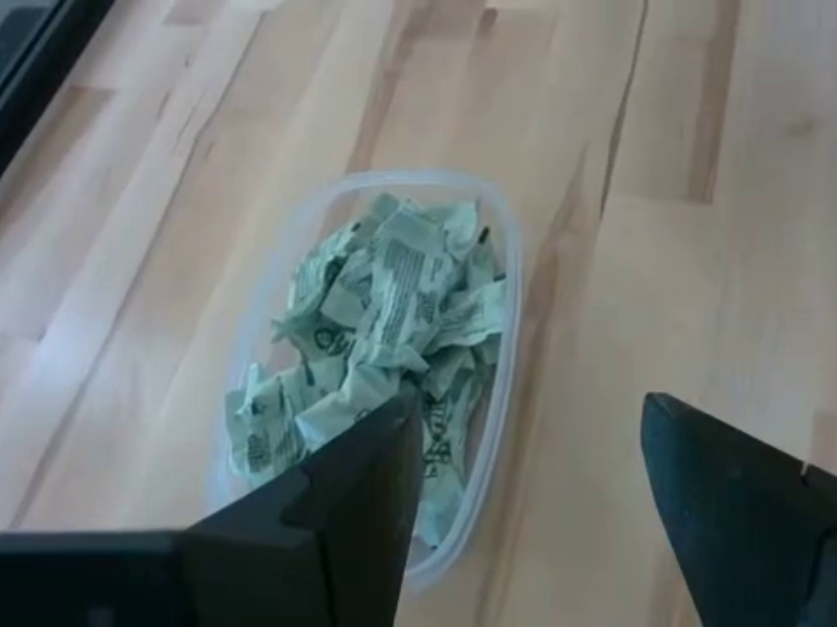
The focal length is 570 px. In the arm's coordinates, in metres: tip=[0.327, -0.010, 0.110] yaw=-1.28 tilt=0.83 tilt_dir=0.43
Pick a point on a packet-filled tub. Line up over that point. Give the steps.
Packet-filled tub: pixel (340, 202)
Spot straight below the gripper: (558, 504)
Gap right in the picture ≈ -0.097 m
Gap up in the picture ≈ 0.144 m
Picture right, in the arm's axes = (cos(yaw), sin(yaw)) = (cos(-1.28), sin(-1.28)) = (0.287, -0.958)
Picture up, in the arm's axes = (-sin(yaw), cos(yaw)) = (0.958, 0.287)
Move = gap right × picture right + gap up × picture up = -0.097 × (0.287, -0.958) + 0.144 × (0.958, 0.287) = (0.110, 0.134) m
Goal = tip + move = (0.327, -0.010) + (0.110, 0.134) = (0.437, 0.124) m
Distance to move = √(0.110² + 0.134²) = 0.173 m
Lined up before the move (within 0.02 m)? 0.173 ≥ 0.02, so no
